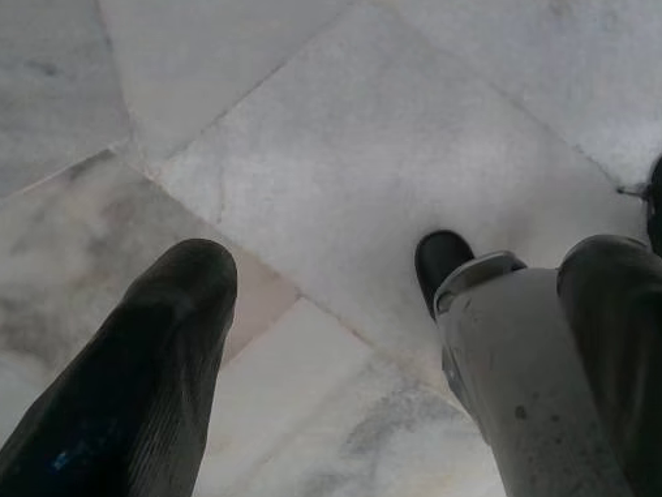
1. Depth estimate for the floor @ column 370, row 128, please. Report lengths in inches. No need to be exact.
Estimated at 23 inches.
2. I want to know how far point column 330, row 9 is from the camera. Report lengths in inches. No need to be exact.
Its depth is about 23 inches.
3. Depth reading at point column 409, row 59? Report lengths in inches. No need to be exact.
22 inches, roughly.
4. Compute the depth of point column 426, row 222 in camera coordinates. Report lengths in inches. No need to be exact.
Point column 426, row 222 sits about 23 inches away.
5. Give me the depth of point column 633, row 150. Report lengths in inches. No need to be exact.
Around 22 inches.
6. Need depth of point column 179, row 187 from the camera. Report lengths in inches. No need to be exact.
24 inches.
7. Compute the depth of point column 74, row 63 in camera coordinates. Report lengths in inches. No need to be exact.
Looks like 24 inches.
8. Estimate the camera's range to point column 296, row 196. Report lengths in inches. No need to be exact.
24 inches from the camera.
